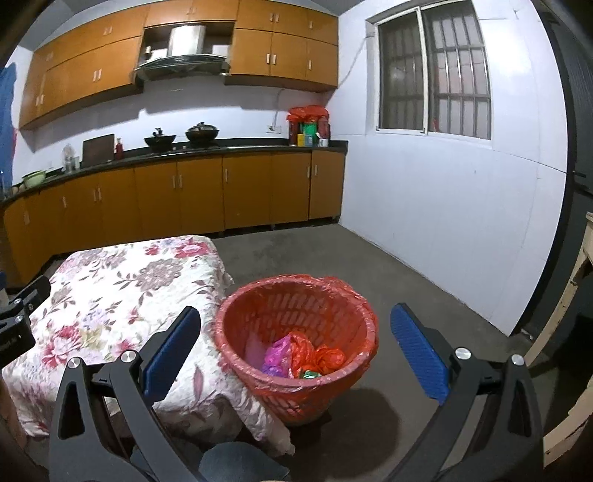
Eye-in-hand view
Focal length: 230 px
Can you tell how far the floral-covered table seen at 111,296 is from the camera?
(A) 0.6 feet
(B) 0.3 feet
(C) 0.2 feet
(D) 1.2 feet
Answer: D
What depth does the camera see the trash basket seen at 296,348 at?
(A) 1.6 feet
(B) 5.6 feet
(C) 3.7 feet
(D) 2.4 feet
Answer: A
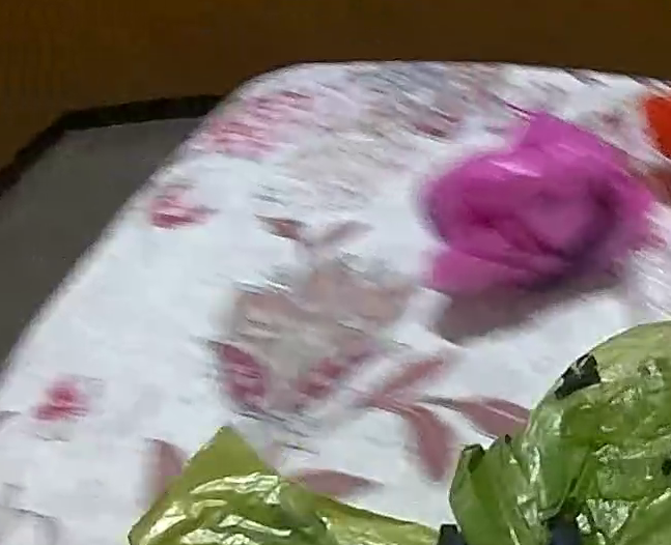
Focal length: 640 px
Can you tell how far point 323,542 is from the camera?
(A) 4.4 feet
(B) 0.4 feet
(C) 2.0 feet
(D) 0.9 feet
Answer: B
What depth does the camera see point 554,347 at?
(A) 0.7 feet
(B) 1.0 feet
Answer: A
